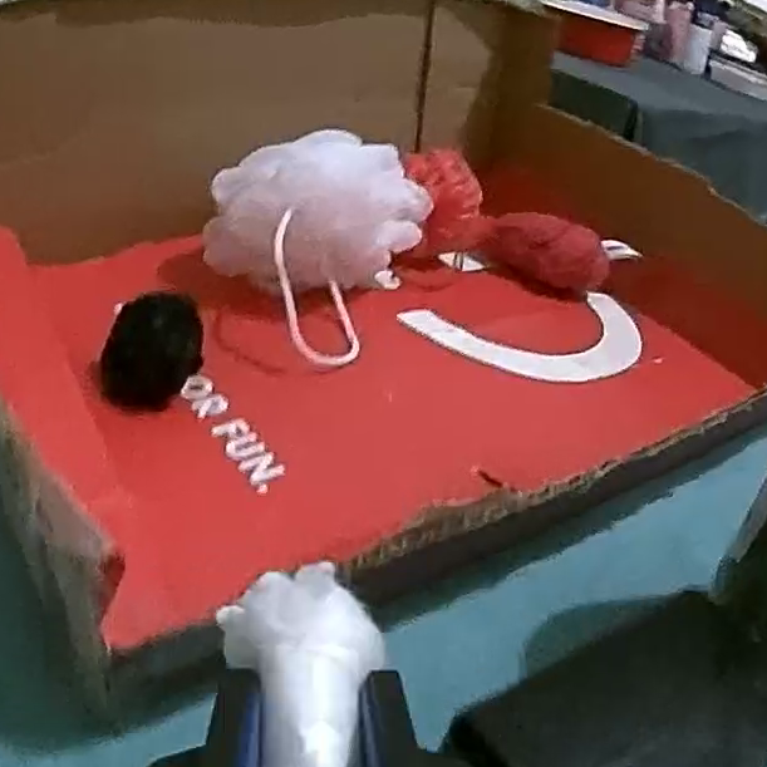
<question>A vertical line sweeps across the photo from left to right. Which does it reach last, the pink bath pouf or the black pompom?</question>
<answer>The pink bath pouf.</answer>
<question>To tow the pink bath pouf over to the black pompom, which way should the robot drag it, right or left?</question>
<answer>Left.</answer>
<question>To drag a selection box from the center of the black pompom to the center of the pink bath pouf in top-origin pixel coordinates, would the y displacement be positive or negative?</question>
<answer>Negative.</answer>
